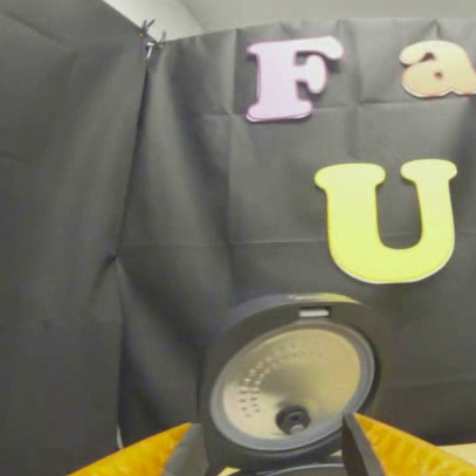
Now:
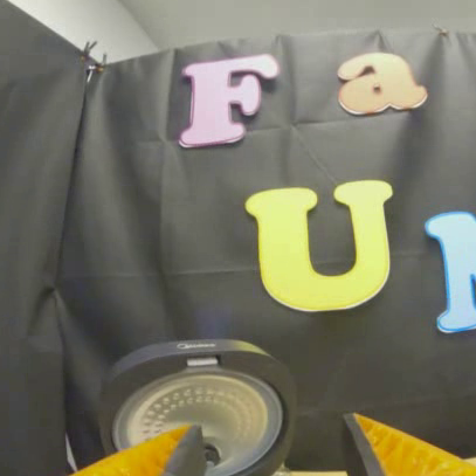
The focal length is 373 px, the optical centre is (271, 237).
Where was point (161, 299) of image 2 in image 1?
[228, 268]
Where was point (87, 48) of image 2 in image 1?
[144, 25]
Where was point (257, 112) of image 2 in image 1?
[323, 91]
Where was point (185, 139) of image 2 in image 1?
[252, 114]
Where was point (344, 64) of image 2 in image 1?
[405, 50]
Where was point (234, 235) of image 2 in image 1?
[302, 207]
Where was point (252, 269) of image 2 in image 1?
[320, 240]
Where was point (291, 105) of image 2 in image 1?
[357, 86]
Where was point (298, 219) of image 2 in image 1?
[367, 193]
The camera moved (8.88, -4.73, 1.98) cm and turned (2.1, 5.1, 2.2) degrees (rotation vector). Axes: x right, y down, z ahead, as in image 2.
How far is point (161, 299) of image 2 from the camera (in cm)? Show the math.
Match in image 1: (228, 268)
Lens distortion: too large to triangulate
Estimated depth ≈ 89.9 cm
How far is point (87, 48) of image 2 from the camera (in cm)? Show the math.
Match in image 1: (144, 25)
Lens distortion: too large to triangulate
Estimated depth ≈ 125.6 cm
